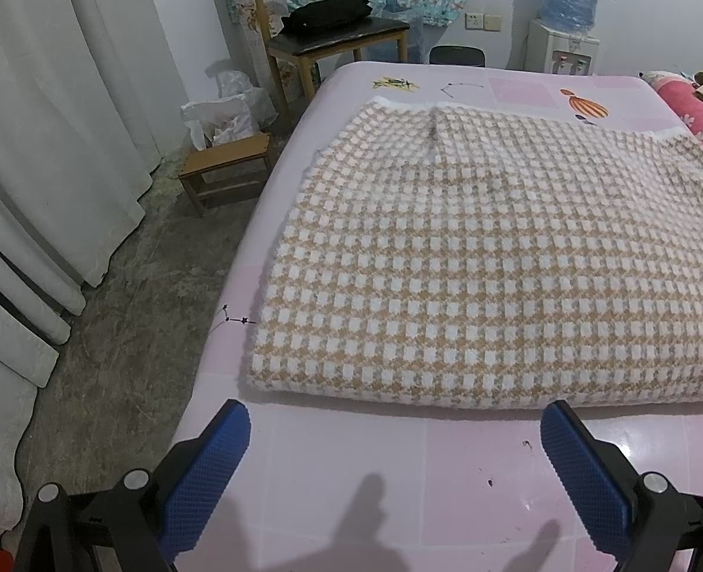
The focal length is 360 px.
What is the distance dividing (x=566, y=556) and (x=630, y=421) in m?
0.101

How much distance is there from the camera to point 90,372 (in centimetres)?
85.2

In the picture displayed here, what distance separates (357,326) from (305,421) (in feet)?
0.236

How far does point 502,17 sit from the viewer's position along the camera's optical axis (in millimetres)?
1249

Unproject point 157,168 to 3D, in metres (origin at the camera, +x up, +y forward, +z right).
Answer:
(0.534, 1.412, -0.889)

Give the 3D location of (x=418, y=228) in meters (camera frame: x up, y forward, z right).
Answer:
(0.036, 0.223, 0.042)

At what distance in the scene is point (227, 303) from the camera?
0.285m

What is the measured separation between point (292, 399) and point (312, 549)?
0.324 ft

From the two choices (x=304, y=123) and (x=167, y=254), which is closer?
(x=304, y=123)

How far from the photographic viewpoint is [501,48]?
1.377m

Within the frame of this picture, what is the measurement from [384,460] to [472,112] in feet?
0.967

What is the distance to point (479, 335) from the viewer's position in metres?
0.190

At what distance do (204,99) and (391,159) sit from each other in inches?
56.76

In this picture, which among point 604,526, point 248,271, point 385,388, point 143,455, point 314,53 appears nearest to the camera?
point 604,526

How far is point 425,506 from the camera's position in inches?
6.97

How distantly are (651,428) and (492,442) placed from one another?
120mm

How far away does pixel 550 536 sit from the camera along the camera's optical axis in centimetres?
14.9

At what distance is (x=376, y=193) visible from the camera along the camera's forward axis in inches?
9.99

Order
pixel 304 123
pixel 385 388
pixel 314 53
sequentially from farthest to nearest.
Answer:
pixel 314 53, pixel 304 123, pixel 385 388

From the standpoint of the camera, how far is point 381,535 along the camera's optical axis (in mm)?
171

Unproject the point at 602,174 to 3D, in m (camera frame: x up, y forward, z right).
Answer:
(0.090, 0.221, 0.191)

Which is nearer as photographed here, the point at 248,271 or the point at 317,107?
the point at 248,271

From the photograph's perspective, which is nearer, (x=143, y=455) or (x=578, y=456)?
(x=578, y=456)
